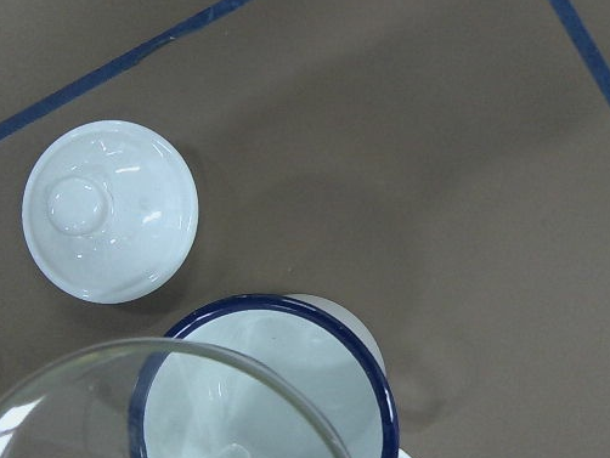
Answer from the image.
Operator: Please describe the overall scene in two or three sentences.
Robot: A brownish-grey surface marked with strips of blue tape is seen from above. A glossy white lid with a round knob rests on the left, and a white vessel with a dark blue rim stands near the bottom. A transparent object with a curved rim partly covers the view in the lower left corner.
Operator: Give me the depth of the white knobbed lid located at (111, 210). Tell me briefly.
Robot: Looks like 12.7 inches.
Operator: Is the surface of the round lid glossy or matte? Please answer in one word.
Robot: Glossy
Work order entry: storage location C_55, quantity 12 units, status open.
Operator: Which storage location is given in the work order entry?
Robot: Storage location C_55
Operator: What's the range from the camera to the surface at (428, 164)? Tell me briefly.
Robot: Roughly 12.5 inches.
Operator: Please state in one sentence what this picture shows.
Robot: The picture shows a white lid, a white vessel with a dark blue rim, and part of a clear, curved rim on a brownish-grey surface, viewed from above.
